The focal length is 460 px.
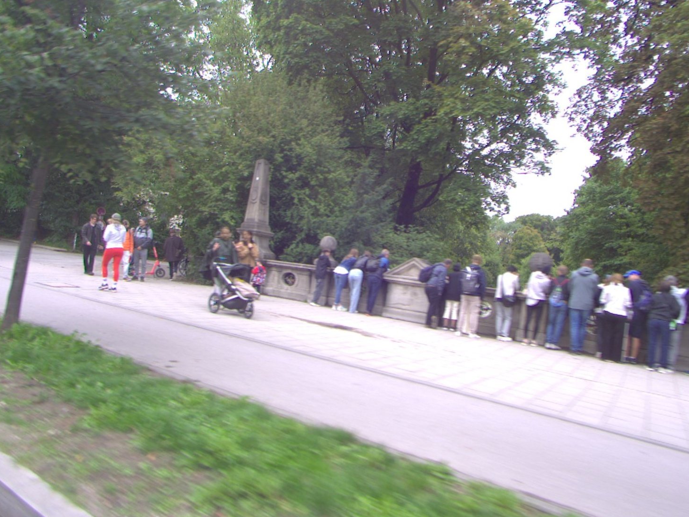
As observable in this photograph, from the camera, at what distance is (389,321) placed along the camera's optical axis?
11049 mm

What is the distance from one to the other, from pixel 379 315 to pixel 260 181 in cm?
597

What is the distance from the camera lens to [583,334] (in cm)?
901

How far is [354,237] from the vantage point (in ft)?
47.0

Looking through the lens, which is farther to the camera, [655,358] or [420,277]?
[420,277]

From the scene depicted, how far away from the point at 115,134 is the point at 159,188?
10616 mm

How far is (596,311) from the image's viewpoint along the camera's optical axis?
9.20 m

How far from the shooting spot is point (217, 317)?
28.6ft

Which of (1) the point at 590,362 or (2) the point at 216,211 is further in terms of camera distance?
(2) the point at 216,211

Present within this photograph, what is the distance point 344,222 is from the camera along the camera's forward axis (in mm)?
14665

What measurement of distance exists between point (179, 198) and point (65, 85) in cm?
1223

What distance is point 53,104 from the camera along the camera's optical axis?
18.2ft

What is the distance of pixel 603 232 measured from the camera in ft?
139

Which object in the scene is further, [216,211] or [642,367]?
[216,211]

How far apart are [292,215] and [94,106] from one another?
32.0ft

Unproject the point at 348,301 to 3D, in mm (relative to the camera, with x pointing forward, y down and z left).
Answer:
(12762, 1138, -129)

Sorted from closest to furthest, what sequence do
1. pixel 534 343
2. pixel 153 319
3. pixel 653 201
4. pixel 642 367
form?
pixel 153 319 < pixel 642 367 < pixel 534 343 < pixel 653 201

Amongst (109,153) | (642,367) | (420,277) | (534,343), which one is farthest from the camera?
(420,277)

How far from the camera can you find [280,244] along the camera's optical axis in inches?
630

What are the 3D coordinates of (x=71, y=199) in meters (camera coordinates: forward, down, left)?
(25.84, -3.04, 14.60)

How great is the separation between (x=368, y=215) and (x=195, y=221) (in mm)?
6003

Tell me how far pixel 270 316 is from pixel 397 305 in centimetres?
343

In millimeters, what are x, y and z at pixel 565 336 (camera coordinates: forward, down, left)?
(9585, 1597, -4703)
